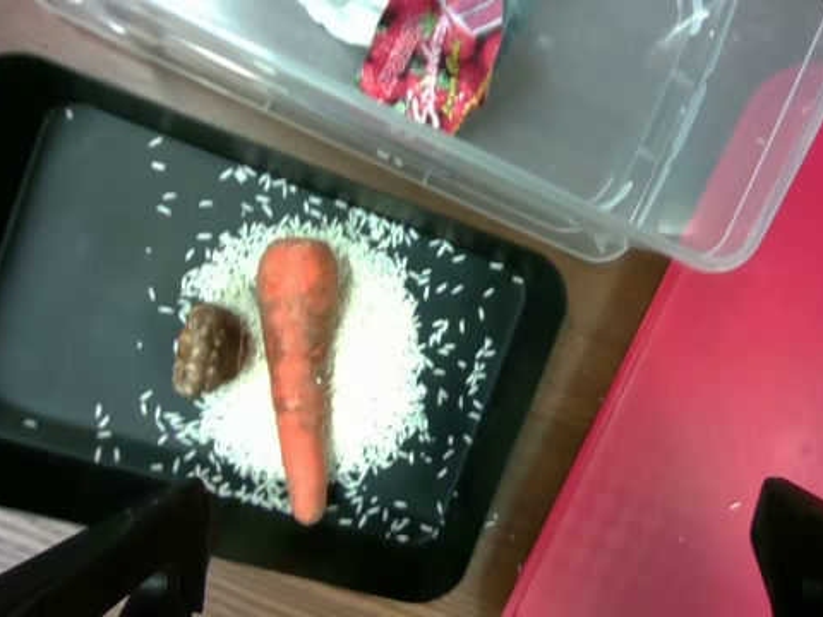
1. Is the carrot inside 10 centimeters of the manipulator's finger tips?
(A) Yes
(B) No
B
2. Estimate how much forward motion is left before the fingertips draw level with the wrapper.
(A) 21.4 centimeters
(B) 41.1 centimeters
A
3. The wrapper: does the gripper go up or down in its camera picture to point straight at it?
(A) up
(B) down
A
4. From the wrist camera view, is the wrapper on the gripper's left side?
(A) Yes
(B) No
A
